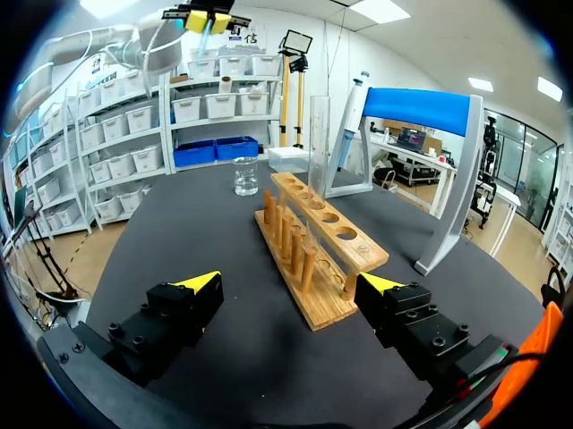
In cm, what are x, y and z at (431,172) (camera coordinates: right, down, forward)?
(277.2, -71.3, 288.5)

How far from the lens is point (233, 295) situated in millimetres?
200

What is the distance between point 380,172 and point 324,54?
1.992 metres

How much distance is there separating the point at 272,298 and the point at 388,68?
3938mm

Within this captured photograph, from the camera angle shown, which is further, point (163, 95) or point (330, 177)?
point (163, 95)

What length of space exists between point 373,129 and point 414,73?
261.2cm

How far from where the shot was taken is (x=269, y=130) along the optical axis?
2223 mm

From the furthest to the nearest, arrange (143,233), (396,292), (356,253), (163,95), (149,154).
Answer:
(149,154) > (163,95) > (143,233) > (356,253) > (396,292)

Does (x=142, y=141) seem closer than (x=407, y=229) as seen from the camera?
No

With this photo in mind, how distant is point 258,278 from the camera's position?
22.7 centimetres

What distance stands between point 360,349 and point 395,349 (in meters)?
0.039

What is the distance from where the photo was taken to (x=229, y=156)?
1703 millimetres

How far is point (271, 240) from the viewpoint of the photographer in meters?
0.275

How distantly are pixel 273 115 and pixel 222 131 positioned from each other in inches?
29.55

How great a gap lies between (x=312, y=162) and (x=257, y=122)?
7.546 feet

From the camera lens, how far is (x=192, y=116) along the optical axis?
1476mm

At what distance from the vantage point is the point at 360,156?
2897 mm

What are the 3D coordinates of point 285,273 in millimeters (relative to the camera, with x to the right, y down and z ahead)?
(-6, 79, 219)

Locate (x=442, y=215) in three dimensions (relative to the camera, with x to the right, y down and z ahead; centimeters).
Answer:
(20.8, 1.0, 19.6)

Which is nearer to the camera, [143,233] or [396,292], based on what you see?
[396,292]

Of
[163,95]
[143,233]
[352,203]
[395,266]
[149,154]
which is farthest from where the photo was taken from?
[149,154]

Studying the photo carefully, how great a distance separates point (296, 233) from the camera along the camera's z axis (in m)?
0.194

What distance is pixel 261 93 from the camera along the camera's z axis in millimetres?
1516
